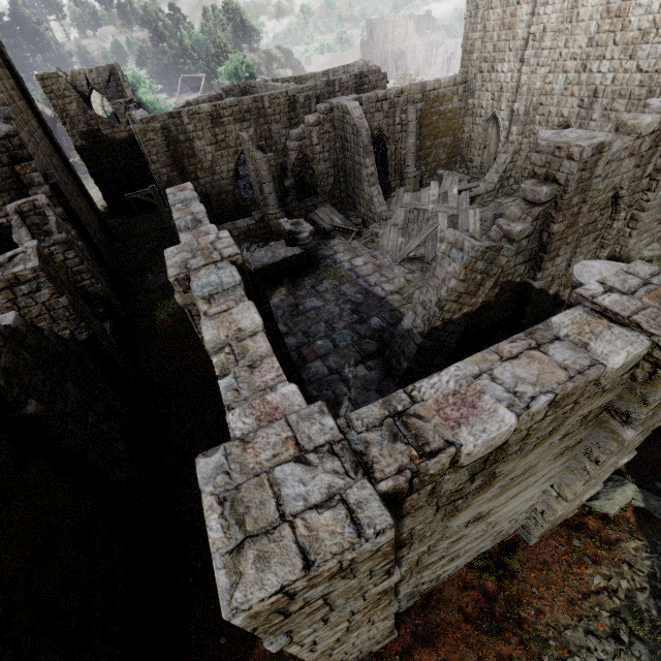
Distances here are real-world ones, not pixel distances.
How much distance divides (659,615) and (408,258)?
13956mm

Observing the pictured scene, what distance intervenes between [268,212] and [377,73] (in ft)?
41.5

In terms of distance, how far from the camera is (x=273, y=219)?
20.0m

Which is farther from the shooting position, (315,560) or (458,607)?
(458,607)

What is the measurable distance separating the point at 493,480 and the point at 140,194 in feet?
64.2

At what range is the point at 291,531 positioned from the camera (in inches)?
97.3

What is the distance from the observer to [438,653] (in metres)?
6.11

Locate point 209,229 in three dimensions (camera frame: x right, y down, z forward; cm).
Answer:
(-258, -214, 702)

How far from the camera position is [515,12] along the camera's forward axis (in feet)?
58.1

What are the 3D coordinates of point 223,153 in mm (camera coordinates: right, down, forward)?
(-6742, -11171, 20844)

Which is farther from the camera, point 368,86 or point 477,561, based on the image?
point 368,86

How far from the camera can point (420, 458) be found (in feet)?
9.27

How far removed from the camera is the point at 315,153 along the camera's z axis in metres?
19.7

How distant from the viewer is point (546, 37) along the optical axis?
16.5 meters

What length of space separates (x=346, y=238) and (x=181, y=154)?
11.2 meters

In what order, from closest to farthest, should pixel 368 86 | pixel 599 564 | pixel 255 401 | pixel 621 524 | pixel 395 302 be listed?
pixel 255 401 → pixel 599 564 → pixel 621 524 → pixel 395 302 → pixel 368 86

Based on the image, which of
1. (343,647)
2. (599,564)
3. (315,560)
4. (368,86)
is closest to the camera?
(315,560)

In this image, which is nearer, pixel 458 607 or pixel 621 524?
pixel 458 607

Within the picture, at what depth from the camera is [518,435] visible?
3.38 metres

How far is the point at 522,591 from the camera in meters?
6.57

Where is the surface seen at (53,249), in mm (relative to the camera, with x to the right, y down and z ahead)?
(-10554, -3086, 12578)

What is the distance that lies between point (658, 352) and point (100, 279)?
17894mm

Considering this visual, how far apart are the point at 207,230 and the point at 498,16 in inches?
900
